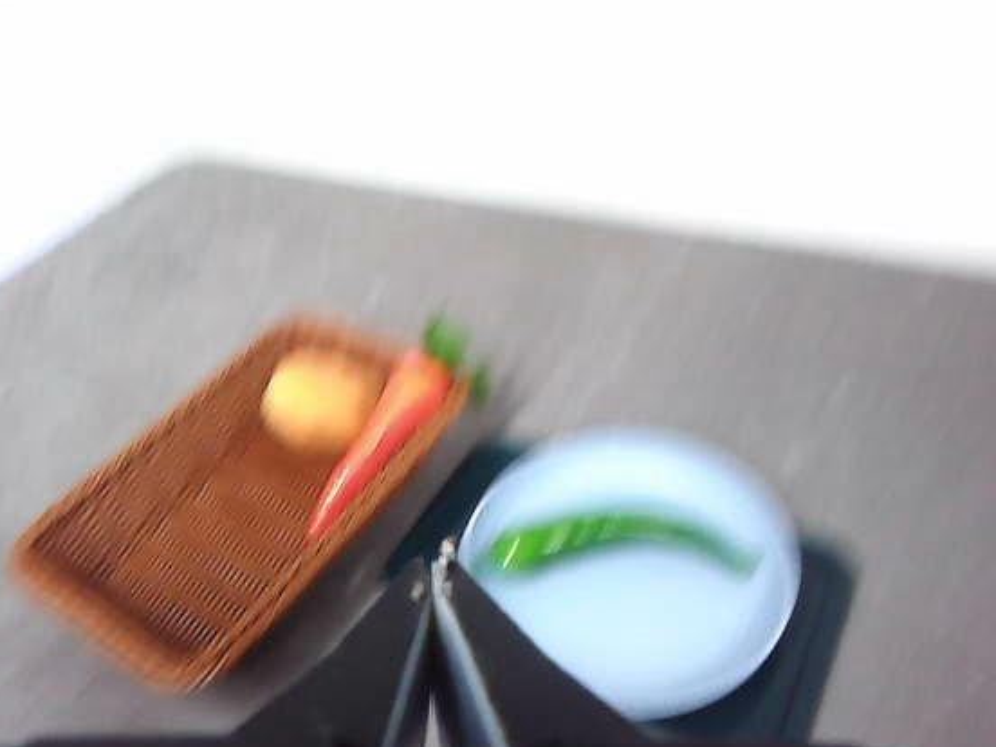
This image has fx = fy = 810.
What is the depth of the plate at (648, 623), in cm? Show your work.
Actual size ≈ 19.5 cm
Edge pixels: (536, 451), (755, 669)
Apparent size = √((755 - 536)² + (669 - 451)²) = 309 px
Depth = focal length × actual size / apparent size = 810 × 19.5 / 309 = 51.1 cm
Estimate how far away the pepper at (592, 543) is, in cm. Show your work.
Actual size ≈ 14.5 cm
Edge pixels: (495, 543), (728, 543)
Apparent size = 728 - 495 = 233 px
Depth = focal length × actual size / apparent size = 810 × 14.5 / 233 = 50.4 cm
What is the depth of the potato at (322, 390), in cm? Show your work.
Actual size ≈ 8.2 cm
Edge pixels: (294, 448), (341, 353)
Apparent size = √((341 - 294)² + (448 - 353)²) = 106 px
Depth = focal length × actual size / apparent size = 810 × 8.2 / 106 = 62.7 cm
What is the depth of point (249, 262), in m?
0.850
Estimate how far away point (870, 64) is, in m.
0.614
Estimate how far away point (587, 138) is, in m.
0.768
